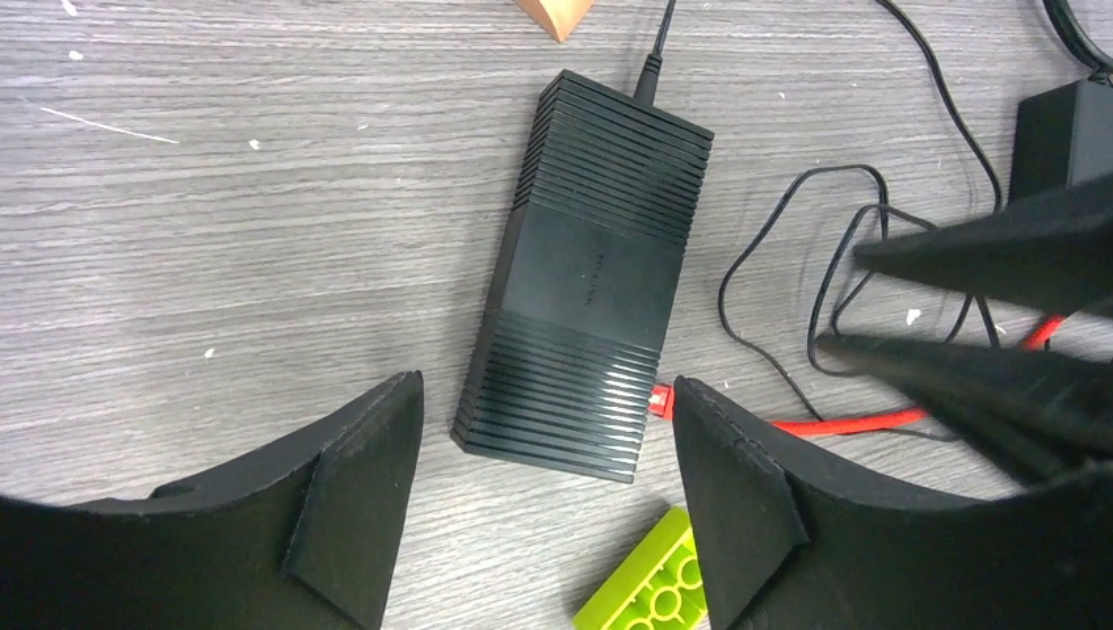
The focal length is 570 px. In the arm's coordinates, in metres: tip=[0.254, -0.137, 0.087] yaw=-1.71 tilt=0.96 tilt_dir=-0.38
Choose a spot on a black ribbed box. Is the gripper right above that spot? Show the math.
Black ribbed box: pixel (562, 370)
Spot straight below the gripper: (502, 377)
Offset right in the image ≈ 0.021 m
Offset up in the image ≈ 0.002 m
Image right, in the arm's axes = (cos(yaw), sin(yaw)) = (cos(-1.71), sin(-1.71)) = (-0.139, -0.990)
Image up, in the arm's axes = (-sin(yaw), cos(yaw)) = (0.990, -0.139)
Move = offset right · image right + offset up · image up = 0.021 · (-0.139, -0.990) + 0.002 · (0.990, -0.139) = (-0.001, -0.021) m
Target = tip + move = (0.254, -0.137) + (-0.001, -0.021) = (0.253, -0.158) m
Length of the move = √((-0.001)² + (-0.021)²) = 0.021 m
Lined up (within 0.02 m)? 0.021 ≥ 0.02, so no
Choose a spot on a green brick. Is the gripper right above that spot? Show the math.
Green brick: pixel (651, 597)
Spot straight below the gripper: (502, 377)
Offset right in the image ≈ 0.061 m
Offset up in the image ≈ -0.087 m
Image right, in the arm's axes = (cos(yaw), sin(yaw)) = (cos(-1.71), sin(-1.71)) = (-0.139, -0.990)
Image up, in the arm's axes = (-sin(yaw), cos(yaw)) = (0.990, -0.139)
Move = offset right · image right + offset up · image up = 0.061 · (-0.139, -0.990) + (-0.087) · (0.990, -0.139) = (-0.095, -0.048) m
Target = tip + move = (0.254, -0.137) + (-0.095, -0.048) = (0.159, -0.185) m
Length of the move = √((-0.095)² + (-0.048)²) = 0.106 m
Lined up (within 0.02 m)? 0.106 ≥ 0.02, so no
